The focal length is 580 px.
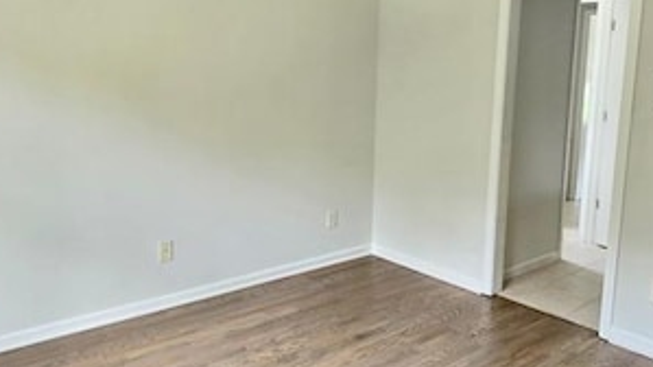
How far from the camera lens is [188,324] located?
3341 millimetres

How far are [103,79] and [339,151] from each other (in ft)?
5.90

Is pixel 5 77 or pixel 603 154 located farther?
pixel 603 154

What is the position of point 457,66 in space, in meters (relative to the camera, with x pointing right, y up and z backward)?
(0.87, 0.78, -3.83)

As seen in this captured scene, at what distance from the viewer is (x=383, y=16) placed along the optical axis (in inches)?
167

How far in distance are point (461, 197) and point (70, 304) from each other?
248cm

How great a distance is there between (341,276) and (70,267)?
5.92 feet

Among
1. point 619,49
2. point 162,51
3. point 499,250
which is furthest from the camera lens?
point 619,49

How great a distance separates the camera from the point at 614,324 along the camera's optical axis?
128 inches

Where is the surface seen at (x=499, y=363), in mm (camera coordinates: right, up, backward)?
(864, -894, -3009)

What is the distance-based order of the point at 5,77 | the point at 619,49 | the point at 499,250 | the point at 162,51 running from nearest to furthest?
the point at 5,77 < the point at 162,51 < the point at 499,250 < the point at 619,49

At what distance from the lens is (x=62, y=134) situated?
9.67 feet

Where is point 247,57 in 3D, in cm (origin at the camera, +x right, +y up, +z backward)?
(-50, 80, -362)

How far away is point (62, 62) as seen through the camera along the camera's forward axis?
2.88 metres

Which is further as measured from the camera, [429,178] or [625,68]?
[429,178]

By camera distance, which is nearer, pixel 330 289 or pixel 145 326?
pixel 145 326

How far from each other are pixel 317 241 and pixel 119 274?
147 cm

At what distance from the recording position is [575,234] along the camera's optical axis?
5260 millimetres

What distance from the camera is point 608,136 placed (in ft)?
15.3

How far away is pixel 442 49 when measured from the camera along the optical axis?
3.91 meters

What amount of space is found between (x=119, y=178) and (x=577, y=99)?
14.8 ft

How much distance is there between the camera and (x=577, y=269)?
14.4 ft

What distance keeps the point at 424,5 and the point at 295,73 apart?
1.01 m
